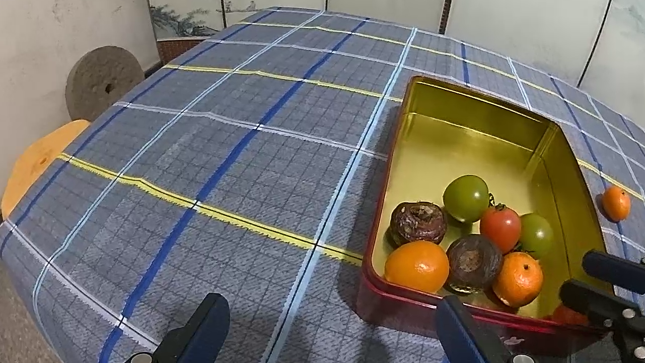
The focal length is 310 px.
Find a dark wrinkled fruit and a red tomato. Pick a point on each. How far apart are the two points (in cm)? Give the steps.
Dark wrinkled fruit: at (415, 221), depth ~ 20.1 cm
Red tomato: at (499, 221), depth ~ 18.8 cm
Difference across the image ~ 5.8 cm
Depth difference = 20.1 - 18.8 = 1.3 cm
Distance = sqrt(difference across the image**2 + depth difference**2) = sqrt(5.8**2 + 1.3**2) = 5.9 cm
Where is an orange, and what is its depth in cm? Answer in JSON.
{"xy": [418, 264], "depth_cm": 17.2}
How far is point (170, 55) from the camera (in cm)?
141.2
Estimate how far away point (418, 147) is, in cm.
28.5
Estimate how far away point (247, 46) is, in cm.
43.9
